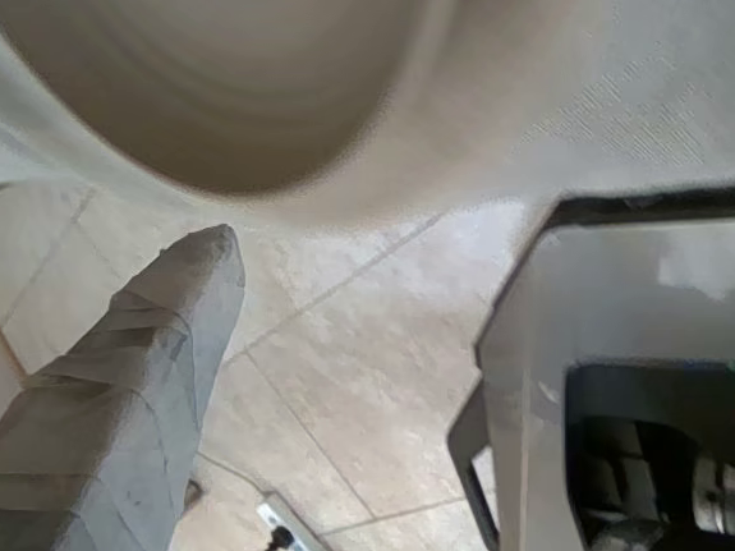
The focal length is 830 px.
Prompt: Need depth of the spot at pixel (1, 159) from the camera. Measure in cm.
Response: About 36.0 centimeters

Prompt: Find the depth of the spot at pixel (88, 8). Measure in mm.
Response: About 228 millimeters

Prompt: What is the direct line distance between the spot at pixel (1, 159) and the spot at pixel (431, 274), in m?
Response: About 0.611 meters

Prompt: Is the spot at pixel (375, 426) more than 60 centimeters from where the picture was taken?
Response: Yes

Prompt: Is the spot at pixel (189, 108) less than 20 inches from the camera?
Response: Yes

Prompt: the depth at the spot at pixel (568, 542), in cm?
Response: About 59.6 centimeters

